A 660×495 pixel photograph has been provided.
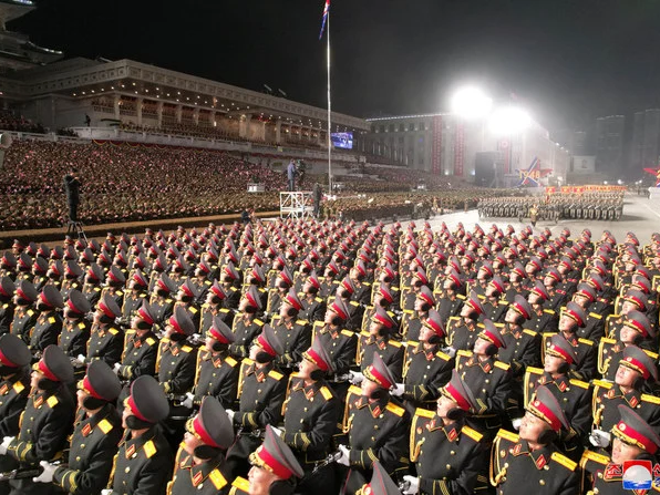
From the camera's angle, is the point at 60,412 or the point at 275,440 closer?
the point at 275,440

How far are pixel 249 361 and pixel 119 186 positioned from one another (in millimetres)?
25798

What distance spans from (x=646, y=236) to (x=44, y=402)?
2495cm

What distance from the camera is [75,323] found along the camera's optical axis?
21.1 feet

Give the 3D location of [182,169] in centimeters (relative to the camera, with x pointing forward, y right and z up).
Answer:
(3564, -1204, 634)

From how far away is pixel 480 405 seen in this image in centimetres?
437

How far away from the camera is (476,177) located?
66.7 m

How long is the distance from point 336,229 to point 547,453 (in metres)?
13.8

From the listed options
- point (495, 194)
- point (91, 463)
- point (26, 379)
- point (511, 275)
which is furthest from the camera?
point (495, 194)

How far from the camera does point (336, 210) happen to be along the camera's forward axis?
25453 mm

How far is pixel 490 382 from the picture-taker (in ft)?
14.8

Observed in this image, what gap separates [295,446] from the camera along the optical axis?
388 centimetres

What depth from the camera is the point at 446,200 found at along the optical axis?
38.8m

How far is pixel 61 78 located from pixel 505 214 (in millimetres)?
41497

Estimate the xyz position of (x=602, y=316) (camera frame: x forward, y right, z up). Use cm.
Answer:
(713, 459, -115)

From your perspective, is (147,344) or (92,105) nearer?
(147,344)

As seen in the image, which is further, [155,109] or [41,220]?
[155,109]

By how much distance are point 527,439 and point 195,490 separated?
2.36m

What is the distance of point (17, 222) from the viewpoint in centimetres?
1672

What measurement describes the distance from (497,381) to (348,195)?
35.5 metres

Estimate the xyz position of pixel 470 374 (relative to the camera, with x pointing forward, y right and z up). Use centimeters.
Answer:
(465, 153, -138)

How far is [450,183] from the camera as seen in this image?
237 ft

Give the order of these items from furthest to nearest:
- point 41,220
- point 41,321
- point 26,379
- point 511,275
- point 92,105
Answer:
point 92,105 > point 41,220 > point 511,275 > point 41,321 > point 26,379
